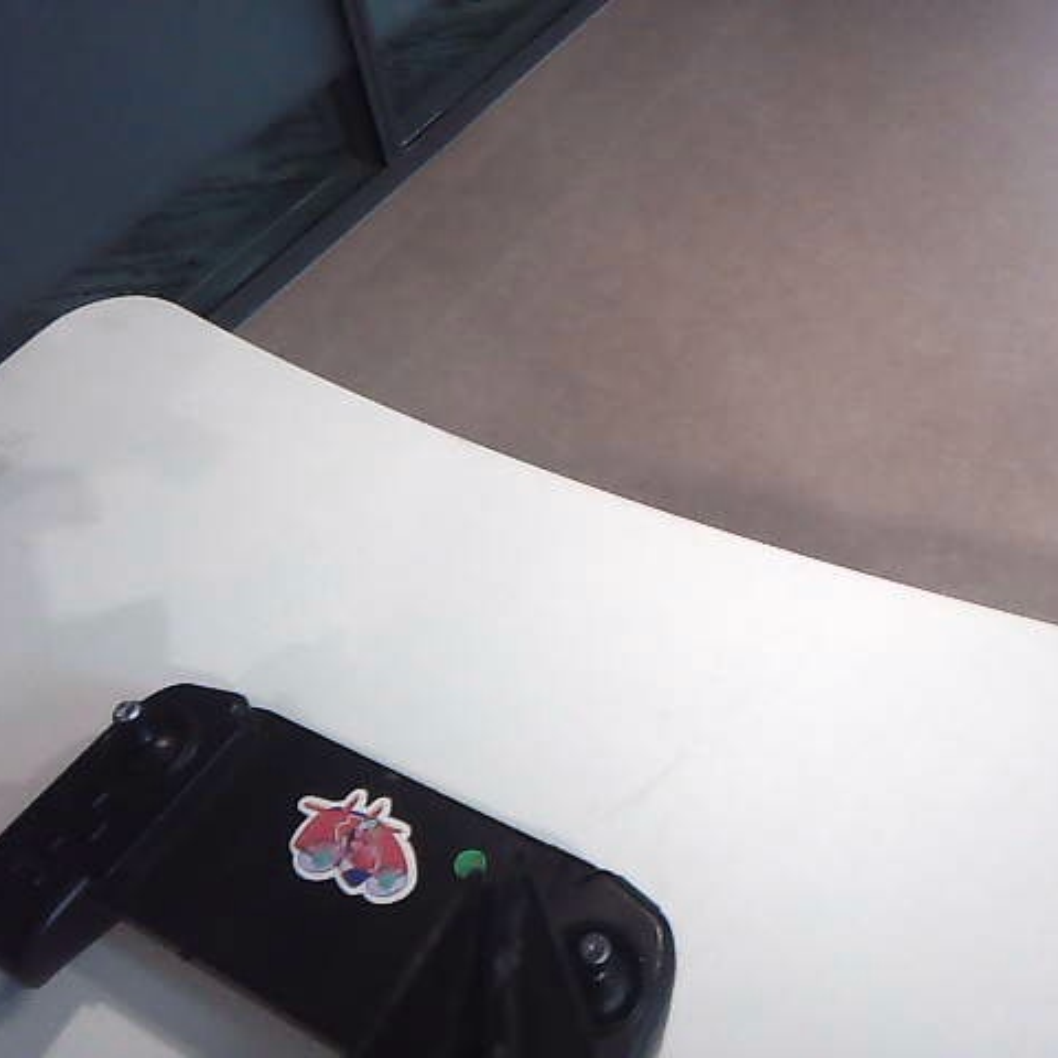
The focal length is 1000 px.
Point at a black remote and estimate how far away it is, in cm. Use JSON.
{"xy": [214, 851], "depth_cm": 32.8}
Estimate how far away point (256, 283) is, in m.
1.779
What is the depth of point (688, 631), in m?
0.407
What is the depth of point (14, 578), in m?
0.450
